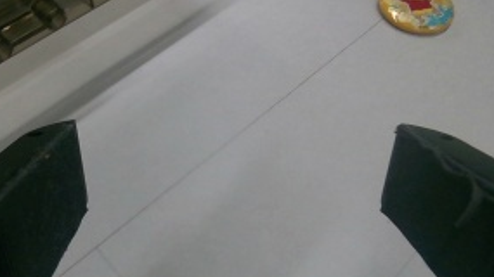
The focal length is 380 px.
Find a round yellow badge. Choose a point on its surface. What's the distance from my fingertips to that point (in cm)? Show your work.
Where the fingertips would meet: at (226, 162), depth: about 10.8 cm
Round yellow badge: at (415, 6), depth: about 22.0 cm
Forward = object depth - fingertip depth = 22.0 - 10.8 = 11.2 cm
Right of the fingertips: about 11.6 cm
Down from the fingertips: about -9.7 cm
Total distance = sqrt(forward^2 + right^2 + down^2) = sqrt(11.2^2 + 11.6^2 + (-9.7)^2) = 18.8 cm
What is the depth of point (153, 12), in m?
0.222
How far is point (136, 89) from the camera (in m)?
0.195
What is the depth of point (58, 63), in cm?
20.2
